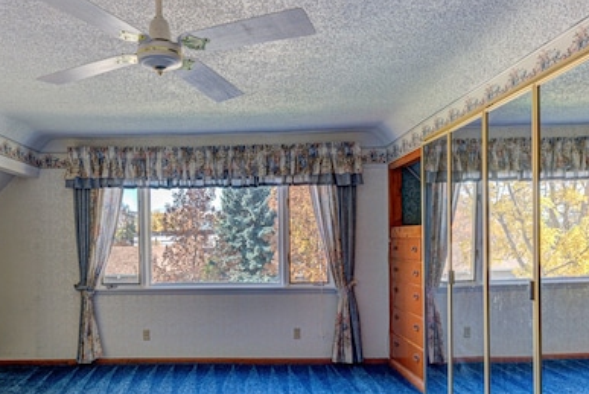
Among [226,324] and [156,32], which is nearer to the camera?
[156,32]

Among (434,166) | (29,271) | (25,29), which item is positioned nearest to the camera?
(25,29)

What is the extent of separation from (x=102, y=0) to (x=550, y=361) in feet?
8.82

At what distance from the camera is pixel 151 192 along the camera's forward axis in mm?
5105

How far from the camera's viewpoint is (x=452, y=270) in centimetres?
360

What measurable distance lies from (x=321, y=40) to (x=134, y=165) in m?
2.82

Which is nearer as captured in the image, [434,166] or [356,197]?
[434,166]

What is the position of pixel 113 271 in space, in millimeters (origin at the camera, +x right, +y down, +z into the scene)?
(-1951, 801, 5006)

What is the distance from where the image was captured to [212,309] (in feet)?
16.5

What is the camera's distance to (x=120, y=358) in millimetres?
4855

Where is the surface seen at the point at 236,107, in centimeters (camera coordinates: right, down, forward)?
(-49, -74, 408)

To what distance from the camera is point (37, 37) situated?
2.48 meters

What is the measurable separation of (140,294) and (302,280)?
1.72 meters

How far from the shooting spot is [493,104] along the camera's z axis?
3.06 meters

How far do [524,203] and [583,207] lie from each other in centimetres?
42

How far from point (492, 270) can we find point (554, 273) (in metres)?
0.54

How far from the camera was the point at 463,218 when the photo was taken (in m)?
3.43

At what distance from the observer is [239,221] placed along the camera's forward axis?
5182mm

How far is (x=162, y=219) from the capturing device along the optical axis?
510 centimetres

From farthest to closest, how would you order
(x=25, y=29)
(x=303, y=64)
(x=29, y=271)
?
(x=29, y=271) → (x=303, y=64) → (x=25, y=29)

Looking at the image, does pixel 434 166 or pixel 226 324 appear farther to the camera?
pixel 226 324

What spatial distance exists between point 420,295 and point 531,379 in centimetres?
158

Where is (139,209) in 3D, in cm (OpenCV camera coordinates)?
(-167, 13, 509)
